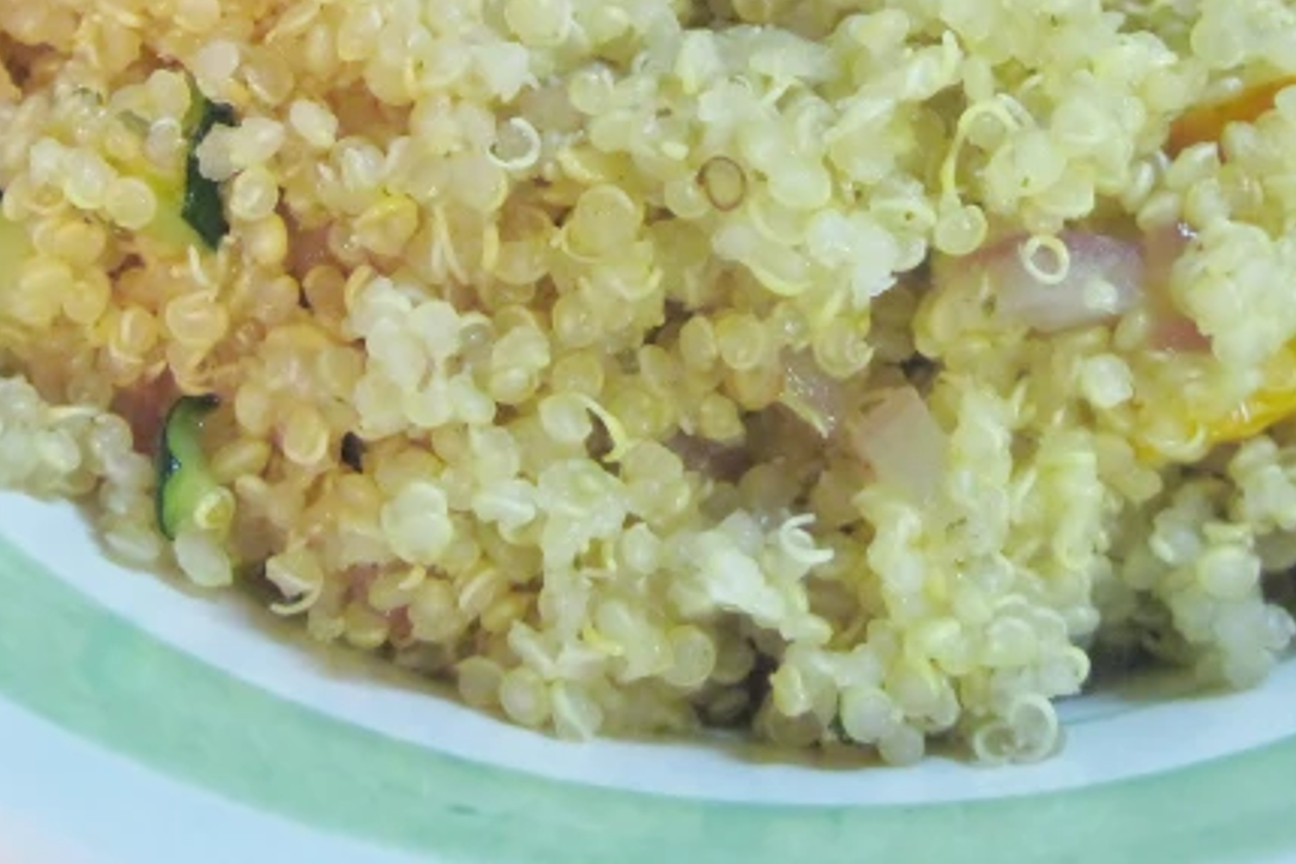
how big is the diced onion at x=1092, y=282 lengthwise Around 0.014m.
